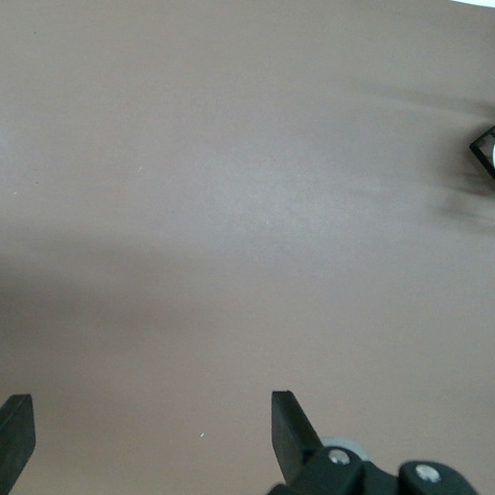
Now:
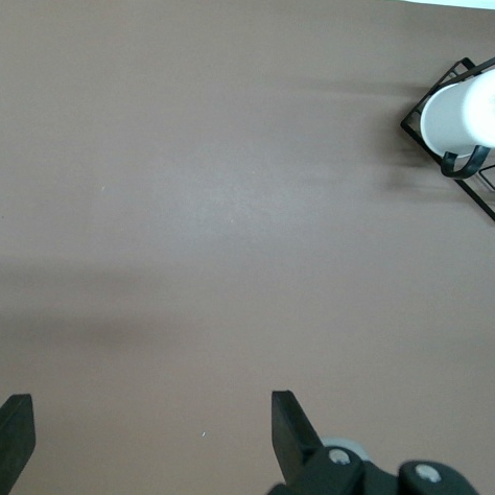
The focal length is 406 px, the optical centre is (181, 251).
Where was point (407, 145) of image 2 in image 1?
[473, 170]
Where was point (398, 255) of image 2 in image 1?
[441, 286]
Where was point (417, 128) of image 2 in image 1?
[488, 153]
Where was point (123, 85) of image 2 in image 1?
[178, 64]
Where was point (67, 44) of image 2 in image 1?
[127, 14]
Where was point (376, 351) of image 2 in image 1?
[398, 384]
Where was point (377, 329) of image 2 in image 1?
[404, 361]
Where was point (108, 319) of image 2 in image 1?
[124, 301]
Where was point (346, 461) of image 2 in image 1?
on the gripper
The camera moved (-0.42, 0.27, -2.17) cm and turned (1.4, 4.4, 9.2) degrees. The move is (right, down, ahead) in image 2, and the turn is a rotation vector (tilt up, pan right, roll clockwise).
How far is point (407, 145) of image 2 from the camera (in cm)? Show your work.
In image 1: (473, 170)
Lens distortion: small
Corrected for the turn = (473, 170) rotated by (-1.4, -4.4, -9.2) degrees = (412, 143)
Parallax in x = 412 - 407 = 5 px, too small to triangulate
Depth ~ 58.9 cm
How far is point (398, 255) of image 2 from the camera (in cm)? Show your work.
In image 1: (441, 286)
Lens distortion: small
Corrected for the turn = (441, 286) rotated by (-1.4, -4.4, -9.2) degrees = (402, 256)
Parallax in x = 402 - 398 = 4 px, too small to triangulate
Depth ~ 59.9 cm
